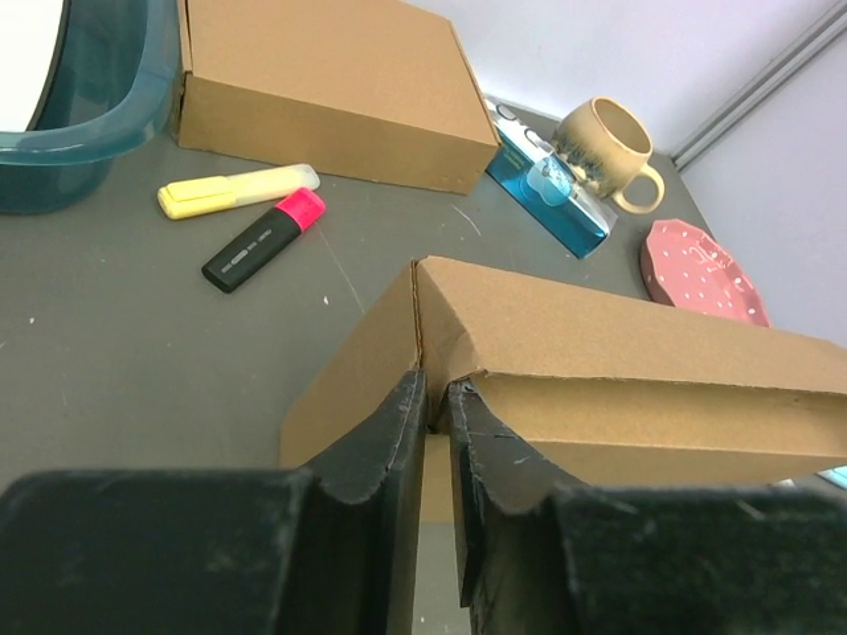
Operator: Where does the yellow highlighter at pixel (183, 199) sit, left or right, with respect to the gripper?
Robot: Left
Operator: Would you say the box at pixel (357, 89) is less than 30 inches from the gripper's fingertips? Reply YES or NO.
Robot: YES
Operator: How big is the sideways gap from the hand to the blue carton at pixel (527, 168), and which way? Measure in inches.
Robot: Right: 3.7 inches
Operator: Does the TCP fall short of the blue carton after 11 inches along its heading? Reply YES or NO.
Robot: YES
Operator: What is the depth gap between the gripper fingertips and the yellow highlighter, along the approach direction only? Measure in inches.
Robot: About 7.6 inches
